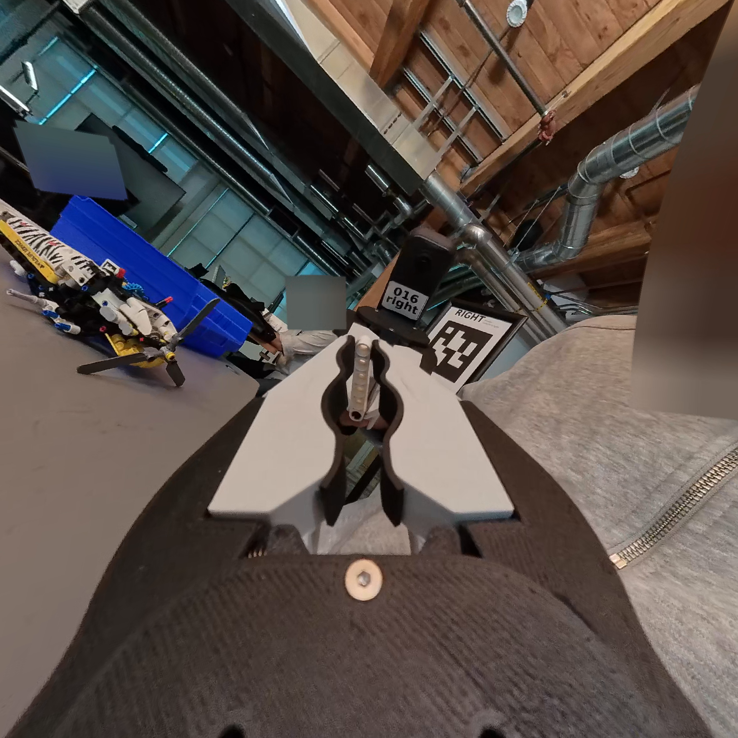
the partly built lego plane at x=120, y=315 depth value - 26.0 cm
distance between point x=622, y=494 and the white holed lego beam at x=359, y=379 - 17.4 cm
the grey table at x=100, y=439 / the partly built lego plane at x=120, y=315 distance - 13.4 cm
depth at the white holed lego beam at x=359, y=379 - 14.8 cm
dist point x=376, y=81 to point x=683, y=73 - 209.9 cm
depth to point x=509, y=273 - 268.2 cm
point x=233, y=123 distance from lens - 439.1 cm
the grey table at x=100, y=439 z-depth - 17.4 cm
